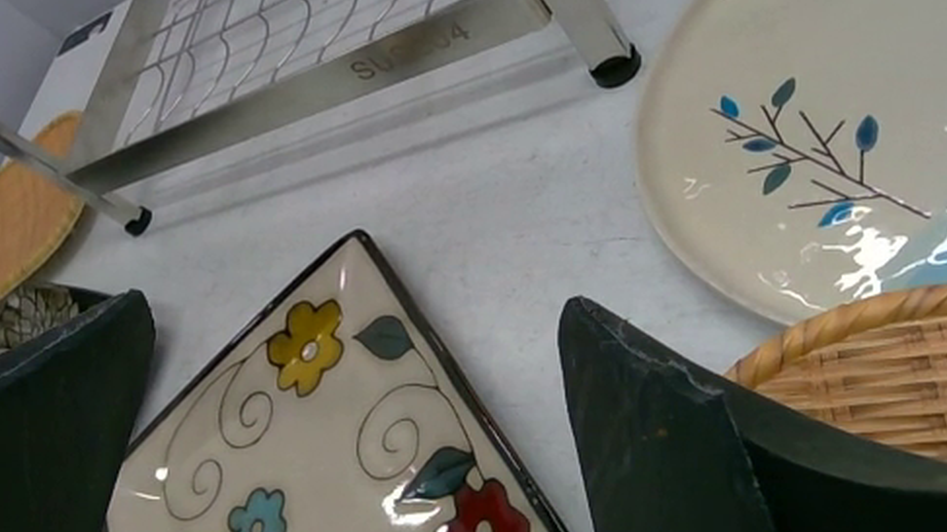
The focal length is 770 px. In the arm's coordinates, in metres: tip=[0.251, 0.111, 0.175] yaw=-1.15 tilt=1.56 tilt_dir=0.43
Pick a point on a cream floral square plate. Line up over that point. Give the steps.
Cream floral square plate: at (328, 519)
Where the gripper would land: (656, 516)
Gap right in the image ≈ -0.140 m
Gap up in the image ≈ 0.025 m
Image right, in the arm's axes = (cos(yaw), sin(yaw)) = (cos(-1.15), sin(-1.15)) = (0.408, -0.913)
Image up, in the arm's axes = (-sin(yaw), cos(yaw)) = (0.913, 0.408)
Move = gap right × image right + gap up × image up = -0.140 × (0.408, -0.913) + 0.025 × (0.913, 0.408) = (-0.034, 0.138) m
Target = tip + move = (0.251, 0.111) + (-0.034, 0.138) = (0.217, 0.249) m
Distance to move = √((-0.034)² + 0.138²) = 0.142 m
Lined up to begin with (within 0.02 m)? 0.142 ≥ 0.02, so no
